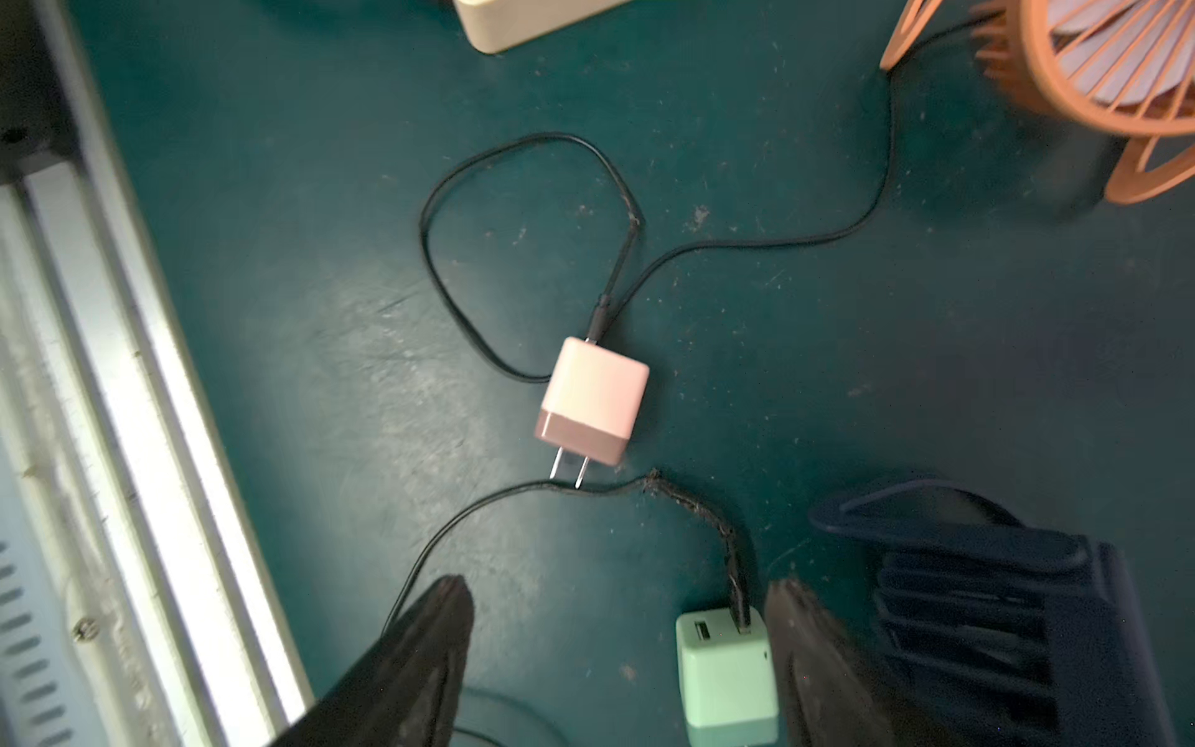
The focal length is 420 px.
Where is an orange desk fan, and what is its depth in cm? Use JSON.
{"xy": [1093, 63], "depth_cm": 16.8}
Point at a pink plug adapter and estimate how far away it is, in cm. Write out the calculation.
Location: (599, 382)
Endpoints: (543, 400), (631, 430)
Apparent size = sqrt((631 - 543)^2 + (430 - 400)^2) = 93 px
True size ≈ 4.2 cm
Depth = focal length * true size / apparent size = 420 * 4.2 / 93 = 19.0 cm
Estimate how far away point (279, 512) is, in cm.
20.8
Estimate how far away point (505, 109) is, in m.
0.219
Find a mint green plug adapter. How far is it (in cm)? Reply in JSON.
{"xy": [724, 660], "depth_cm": 18.3}
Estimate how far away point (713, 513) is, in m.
0.205
